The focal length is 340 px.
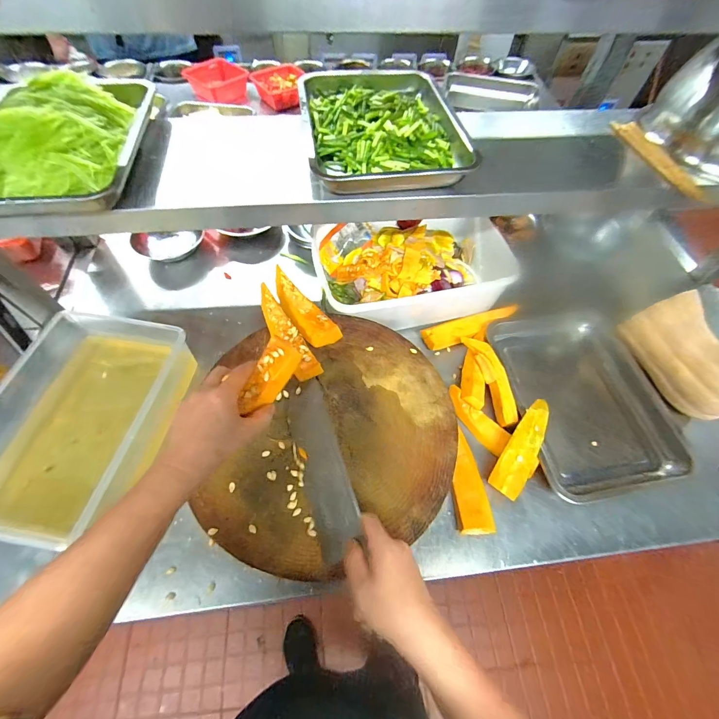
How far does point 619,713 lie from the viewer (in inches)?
43.16

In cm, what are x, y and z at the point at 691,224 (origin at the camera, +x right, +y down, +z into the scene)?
(85.6, -34.9, 88.9)

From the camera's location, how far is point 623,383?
685mm

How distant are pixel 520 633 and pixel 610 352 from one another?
107.7cm

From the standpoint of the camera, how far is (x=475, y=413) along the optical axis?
2.022 ft

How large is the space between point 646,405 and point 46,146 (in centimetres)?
106.3

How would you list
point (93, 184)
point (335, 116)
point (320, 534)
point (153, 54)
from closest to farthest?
point (320, 534) → point (93, 184) → point (335, 116) → point (153, 54)

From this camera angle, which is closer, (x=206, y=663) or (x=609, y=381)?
(x=609, y=381)

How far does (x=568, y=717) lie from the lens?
1.073m

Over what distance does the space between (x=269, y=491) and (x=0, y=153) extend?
58.9cm

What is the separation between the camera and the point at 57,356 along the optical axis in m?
0.610

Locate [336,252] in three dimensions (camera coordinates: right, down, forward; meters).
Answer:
(-0.051, -0.235, 0.758)

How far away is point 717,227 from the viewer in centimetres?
82.7

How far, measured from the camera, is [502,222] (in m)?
0.877

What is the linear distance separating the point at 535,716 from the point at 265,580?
1205 mm

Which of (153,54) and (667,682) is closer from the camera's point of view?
(667,682)

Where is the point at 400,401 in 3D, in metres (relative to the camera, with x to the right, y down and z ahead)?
(0.064, 0.066, 0.540)

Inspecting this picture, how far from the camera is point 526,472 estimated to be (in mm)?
541

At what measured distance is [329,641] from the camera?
1169mm

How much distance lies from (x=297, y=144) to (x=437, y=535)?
34.57 inches

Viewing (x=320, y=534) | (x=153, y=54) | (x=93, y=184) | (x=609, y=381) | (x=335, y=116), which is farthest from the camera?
(x=153, y=54)

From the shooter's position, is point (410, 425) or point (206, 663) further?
point (206, 663)

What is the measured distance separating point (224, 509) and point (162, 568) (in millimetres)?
163
